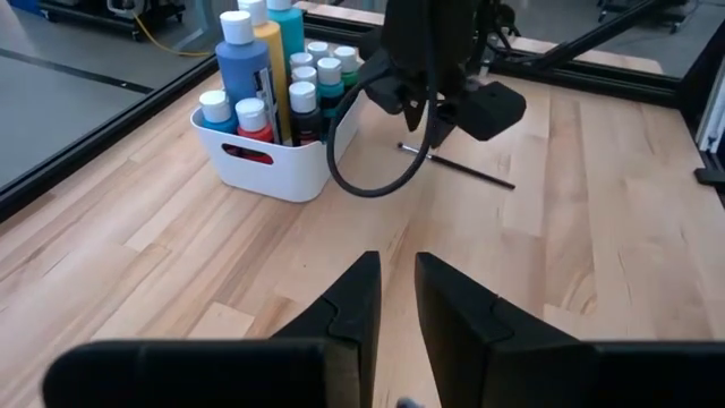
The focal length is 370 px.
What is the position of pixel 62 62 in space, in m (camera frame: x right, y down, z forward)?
(-2.014, -0.962, 2.416)

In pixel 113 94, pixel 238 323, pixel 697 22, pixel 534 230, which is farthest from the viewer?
pixel 697 22

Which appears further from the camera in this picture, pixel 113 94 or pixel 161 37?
pixel 161 37

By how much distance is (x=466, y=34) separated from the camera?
10.42 inches

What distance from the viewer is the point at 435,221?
39.6 cm

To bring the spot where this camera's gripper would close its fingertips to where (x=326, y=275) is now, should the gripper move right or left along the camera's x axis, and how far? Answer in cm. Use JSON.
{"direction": "left", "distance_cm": 4.6}

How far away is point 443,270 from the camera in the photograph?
9.0cm

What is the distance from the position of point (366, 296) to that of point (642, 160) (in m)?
0.558

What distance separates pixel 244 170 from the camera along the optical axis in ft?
1.273

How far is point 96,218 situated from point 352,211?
26.8cm

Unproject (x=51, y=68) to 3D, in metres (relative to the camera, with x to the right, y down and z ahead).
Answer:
(-2.034, -0.900, 2.352)

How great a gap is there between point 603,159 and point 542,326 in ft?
1.685

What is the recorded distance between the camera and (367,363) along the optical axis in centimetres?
7.2

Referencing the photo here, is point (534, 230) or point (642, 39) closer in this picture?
point (534, 230)

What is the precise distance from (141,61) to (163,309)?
2750 millimetres

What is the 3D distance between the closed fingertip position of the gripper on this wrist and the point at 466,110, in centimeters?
25.0

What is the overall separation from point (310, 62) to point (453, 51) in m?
0.206

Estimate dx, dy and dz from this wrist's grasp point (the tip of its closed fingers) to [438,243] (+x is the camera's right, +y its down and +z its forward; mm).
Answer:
(65, 17, 267)

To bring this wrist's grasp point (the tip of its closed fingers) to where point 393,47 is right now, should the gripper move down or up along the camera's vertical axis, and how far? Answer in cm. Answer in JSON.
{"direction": "up", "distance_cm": 13.5}

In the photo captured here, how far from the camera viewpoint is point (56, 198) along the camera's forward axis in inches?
15.62

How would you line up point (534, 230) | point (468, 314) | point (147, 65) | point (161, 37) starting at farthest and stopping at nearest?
point (161, 37)
point (147, 65)
point (534, 230)
point (468, 314)

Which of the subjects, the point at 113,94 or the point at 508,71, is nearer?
the point at 508,71

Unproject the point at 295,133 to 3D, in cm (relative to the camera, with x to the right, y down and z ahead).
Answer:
(-7.7, -8.1, 40.2)

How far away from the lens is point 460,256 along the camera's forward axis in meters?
0.364

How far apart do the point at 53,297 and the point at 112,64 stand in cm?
274.9

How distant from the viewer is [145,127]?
49.4 centimetres

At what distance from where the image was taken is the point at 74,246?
0.356m
